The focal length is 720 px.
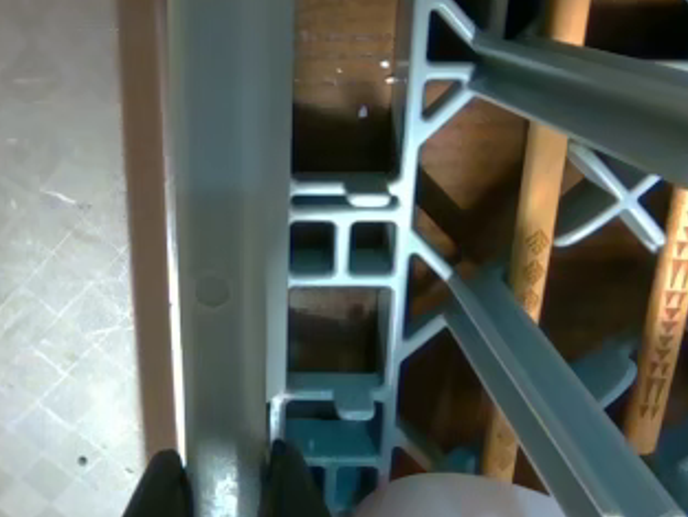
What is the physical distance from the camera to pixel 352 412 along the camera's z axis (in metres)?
0.175

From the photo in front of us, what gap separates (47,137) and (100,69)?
0.069ft

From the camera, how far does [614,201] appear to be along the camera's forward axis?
16.3 centimetres

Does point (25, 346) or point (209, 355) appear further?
point (25, 346)

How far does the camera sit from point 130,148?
0.163m

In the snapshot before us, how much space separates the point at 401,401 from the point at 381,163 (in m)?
0.060

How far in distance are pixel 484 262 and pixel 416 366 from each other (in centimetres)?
3.1

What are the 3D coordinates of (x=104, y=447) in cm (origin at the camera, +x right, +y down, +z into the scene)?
(-6.7, 5.3, 19.3)

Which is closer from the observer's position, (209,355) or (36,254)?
(209,355)

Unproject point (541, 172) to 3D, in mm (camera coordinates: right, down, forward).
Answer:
(39, -18, 156)

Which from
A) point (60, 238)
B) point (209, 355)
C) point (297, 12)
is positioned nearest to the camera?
point (209, 355)

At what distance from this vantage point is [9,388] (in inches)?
7.20

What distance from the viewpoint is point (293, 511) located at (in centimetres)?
7.1

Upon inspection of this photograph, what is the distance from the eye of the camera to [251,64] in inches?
2.66

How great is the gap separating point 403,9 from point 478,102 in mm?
26

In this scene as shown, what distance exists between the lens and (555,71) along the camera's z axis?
0.426 feet

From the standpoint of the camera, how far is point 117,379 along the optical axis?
185 mm

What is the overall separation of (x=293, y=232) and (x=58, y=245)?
0.198ft

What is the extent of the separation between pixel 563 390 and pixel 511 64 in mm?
61

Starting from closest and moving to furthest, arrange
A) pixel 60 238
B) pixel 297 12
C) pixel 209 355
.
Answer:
pixel 209 355 → pixel 297 12 → pixel 60 238

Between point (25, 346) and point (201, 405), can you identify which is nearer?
point (201, 405)

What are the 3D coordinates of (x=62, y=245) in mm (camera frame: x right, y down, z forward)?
(-70, -3, 170)

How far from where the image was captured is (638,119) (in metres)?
0.114
